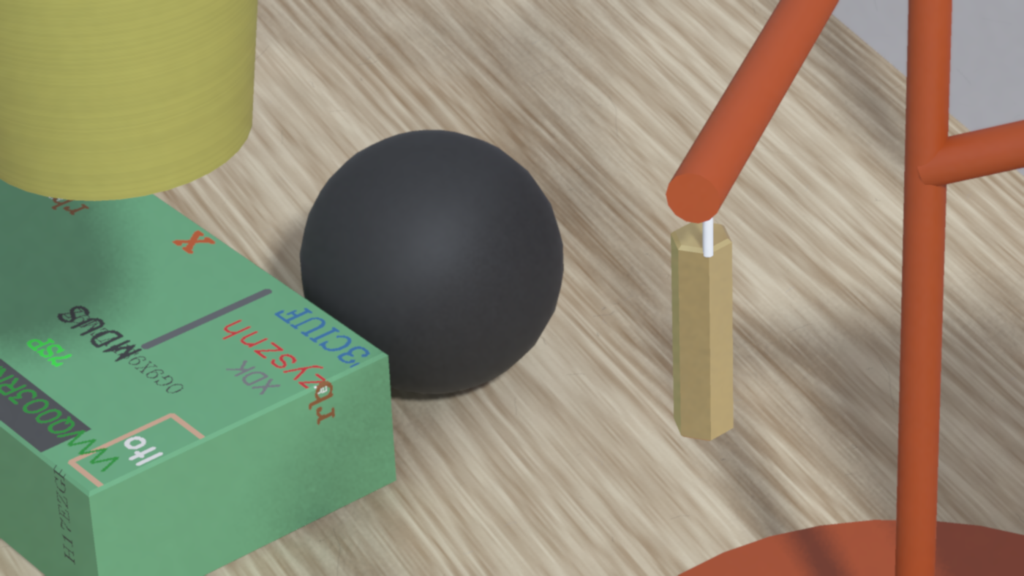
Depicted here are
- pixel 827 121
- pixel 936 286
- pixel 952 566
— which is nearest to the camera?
pixel 936 286

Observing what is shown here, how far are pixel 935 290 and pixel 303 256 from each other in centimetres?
22.9

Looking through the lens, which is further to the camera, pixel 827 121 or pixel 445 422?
pixel 827 121

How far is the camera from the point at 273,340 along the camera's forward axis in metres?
0.913

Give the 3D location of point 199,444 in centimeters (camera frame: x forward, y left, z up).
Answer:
(87.9, 7.3, -3.7)

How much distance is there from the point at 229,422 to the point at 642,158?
0.209 m

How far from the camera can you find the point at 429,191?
3.023 ft

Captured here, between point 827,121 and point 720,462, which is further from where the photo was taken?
point 827,121

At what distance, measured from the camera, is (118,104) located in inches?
28.41

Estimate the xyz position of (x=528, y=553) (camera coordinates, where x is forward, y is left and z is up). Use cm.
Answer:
(90.2, -0.4, -6.4)

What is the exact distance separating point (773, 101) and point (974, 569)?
30.1 centimetres

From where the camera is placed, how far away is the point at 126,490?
870 millimetres

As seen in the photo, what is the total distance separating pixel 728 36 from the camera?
3.642 feet

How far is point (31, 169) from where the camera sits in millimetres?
735

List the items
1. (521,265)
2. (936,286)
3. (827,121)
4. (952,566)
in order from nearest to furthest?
(936,286)
(952,566)
(521,265)
(827,121)

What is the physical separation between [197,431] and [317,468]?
0.038m

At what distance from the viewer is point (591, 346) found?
0.976m

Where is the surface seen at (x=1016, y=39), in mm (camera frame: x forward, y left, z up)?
(2946, -395, 195)

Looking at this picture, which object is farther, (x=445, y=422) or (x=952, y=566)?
(x=445, y=422)

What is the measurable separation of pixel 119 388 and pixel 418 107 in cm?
20.9

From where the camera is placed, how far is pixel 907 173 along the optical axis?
2.447 feet

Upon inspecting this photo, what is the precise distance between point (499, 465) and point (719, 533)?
0.061 m

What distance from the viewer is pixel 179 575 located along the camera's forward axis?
89.3 centimetres
